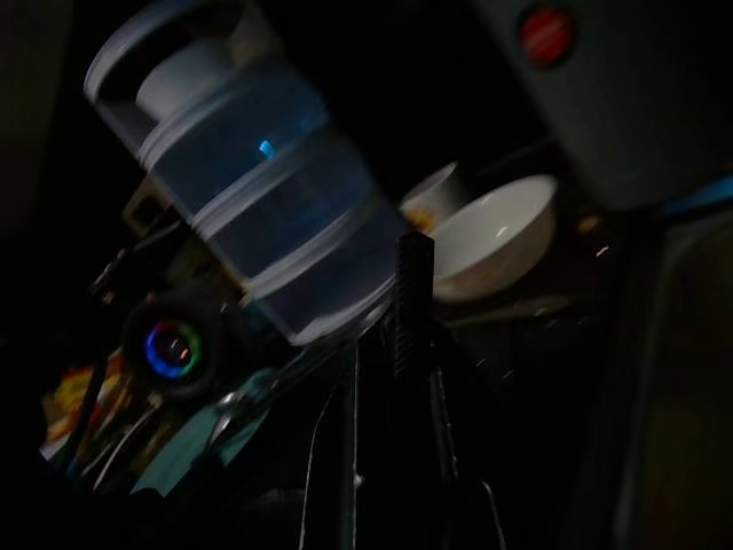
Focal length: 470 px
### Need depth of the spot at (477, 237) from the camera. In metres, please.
0.49 m.

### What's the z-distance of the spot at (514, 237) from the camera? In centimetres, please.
36 cm.

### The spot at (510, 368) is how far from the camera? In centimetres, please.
31 cm.

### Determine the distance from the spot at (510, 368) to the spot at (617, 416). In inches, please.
3 in.

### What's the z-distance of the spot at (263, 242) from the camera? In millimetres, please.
605 mm.

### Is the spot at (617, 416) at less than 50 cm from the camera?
Yes.

